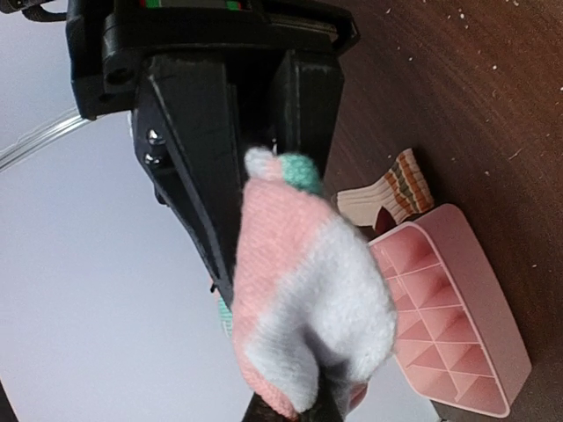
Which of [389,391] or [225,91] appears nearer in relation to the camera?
[225,91]

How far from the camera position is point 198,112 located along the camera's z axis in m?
0.07

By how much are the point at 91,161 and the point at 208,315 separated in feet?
1.66

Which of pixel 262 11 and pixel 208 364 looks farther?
pixel 208 364

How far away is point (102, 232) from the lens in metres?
0.61

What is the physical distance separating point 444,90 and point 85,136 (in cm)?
84.4

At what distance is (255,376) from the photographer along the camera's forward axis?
57 mm

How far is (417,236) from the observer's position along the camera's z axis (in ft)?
1.32

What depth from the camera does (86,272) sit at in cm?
57.2

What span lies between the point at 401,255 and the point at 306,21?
37.5 cm

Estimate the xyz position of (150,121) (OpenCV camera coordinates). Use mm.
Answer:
(-36, -26, 70)

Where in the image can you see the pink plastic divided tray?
(457, 300)

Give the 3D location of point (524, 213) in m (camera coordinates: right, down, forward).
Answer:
(0.253, -0.007, 0.249)

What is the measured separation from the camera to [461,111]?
10.76 inches

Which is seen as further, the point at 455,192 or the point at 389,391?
the point at 389,391

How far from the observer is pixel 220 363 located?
0.57 m

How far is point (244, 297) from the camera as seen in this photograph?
62 millimetres

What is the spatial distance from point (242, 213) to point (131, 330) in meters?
0.63
